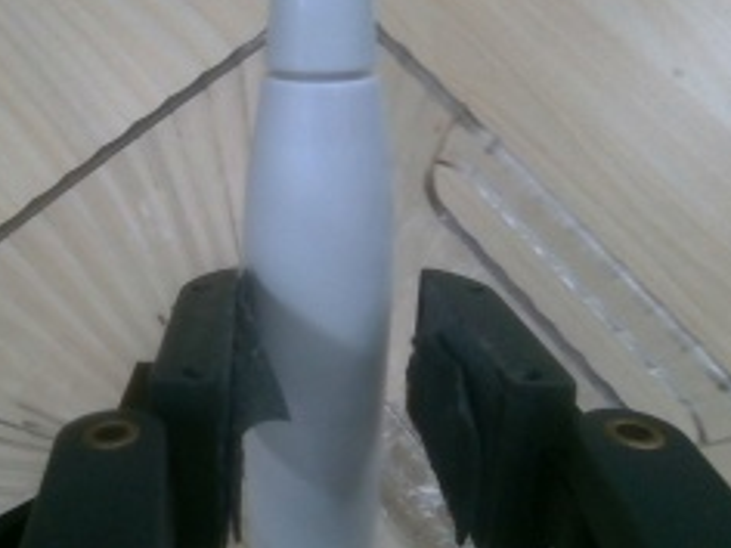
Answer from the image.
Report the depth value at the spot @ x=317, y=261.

The camera is 8.5 cm from the spot @ x=317, y=261.

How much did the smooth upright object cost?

Can't tell from the photo.

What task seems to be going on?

Grasping a smooth, pale, bottle-like object.

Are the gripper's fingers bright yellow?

No, the gripper's fingers are dark, nearly black.

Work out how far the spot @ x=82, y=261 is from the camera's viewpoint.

Close to 20.1 cm.

